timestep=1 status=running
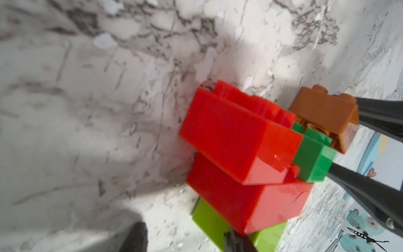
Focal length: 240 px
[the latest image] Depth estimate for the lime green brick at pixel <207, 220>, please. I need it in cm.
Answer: 11.3
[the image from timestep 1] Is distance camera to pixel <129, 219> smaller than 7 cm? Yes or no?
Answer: No
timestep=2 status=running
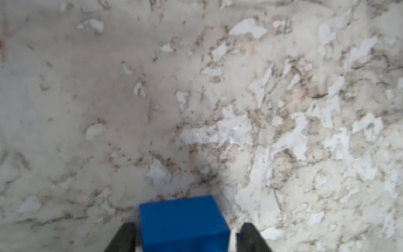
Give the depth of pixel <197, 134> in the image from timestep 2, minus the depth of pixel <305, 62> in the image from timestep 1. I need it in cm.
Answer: -4.8
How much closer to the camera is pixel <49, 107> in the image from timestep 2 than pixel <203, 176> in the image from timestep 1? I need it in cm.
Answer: 2.8
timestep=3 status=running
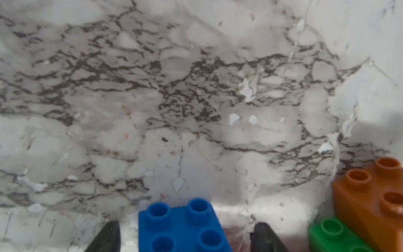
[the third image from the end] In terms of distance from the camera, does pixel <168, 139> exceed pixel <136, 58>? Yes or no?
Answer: Yes
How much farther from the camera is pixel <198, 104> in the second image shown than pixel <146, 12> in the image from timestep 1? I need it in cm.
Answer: 2.8
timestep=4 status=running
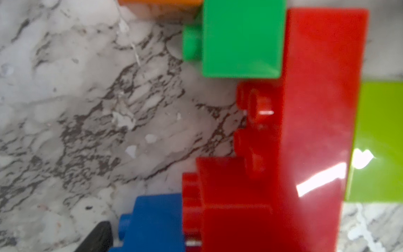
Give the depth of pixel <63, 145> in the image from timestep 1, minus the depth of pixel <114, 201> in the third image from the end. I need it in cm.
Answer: -3.1
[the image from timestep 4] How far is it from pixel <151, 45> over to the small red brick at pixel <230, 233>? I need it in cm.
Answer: 6.2
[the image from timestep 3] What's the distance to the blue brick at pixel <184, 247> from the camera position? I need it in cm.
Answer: 8.5
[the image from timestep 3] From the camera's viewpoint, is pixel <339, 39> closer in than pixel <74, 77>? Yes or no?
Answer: No
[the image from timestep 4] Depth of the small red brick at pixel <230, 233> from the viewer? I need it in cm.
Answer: 6.7
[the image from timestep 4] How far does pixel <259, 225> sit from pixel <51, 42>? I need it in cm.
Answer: 8.8
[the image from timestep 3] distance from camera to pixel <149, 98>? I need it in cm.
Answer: 8.7
